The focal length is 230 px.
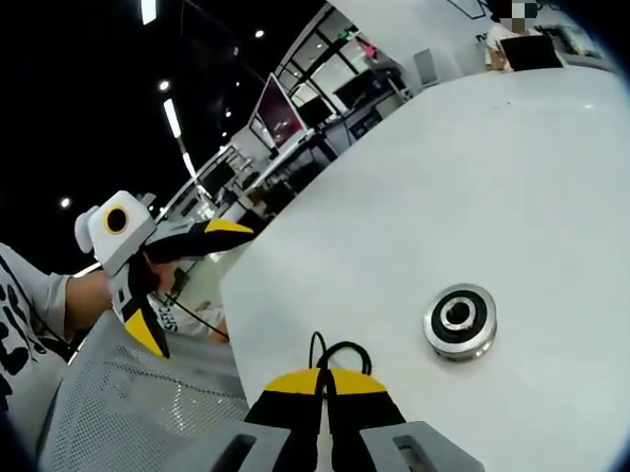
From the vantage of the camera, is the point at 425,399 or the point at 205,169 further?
the point at 205,169

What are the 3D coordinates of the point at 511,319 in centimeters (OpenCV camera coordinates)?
(10.7, 4.3, 8.1)

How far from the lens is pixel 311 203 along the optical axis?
1.517 ft

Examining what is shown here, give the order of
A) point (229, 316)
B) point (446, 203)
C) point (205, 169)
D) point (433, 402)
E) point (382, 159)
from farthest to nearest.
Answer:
point (205, 169)
point (382, 159)
point (229, 316)
point (446, 203)
point (433, 402)

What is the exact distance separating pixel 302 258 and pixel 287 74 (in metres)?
4.523

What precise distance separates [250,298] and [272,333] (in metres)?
0.114

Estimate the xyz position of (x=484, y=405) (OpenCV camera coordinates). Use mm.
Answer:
(80, 78, 60)

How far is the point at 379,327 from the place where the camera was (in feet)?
0.466

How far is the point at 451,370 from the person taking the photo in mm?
87

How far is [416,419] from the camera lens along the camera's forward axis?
0.255ft

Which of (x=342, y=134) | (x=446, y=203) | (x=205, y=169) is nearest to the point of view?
(x=446, y=203)

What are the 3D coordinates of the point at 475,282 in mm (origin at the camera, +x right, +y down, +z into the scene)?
(102, 28, 115)

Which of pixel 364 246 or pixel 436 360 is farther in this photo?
pixel 364 246

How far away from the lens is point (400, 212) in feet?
0.754

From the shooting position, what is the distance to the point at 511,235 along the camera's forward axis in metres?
0.115

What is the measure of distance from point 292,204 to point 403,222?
0.392m

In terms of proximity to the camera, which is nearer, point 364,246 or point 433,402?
point 433,402

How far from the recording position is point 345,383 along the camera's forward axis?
78mm

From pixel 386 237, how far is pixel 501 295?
128mm

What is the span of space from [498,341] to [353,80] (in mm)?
3459

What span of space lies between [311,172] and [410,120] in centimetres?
173.9

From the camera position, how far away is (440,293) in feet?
0.353

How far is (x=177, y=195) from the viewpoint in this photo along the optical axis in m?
4.322
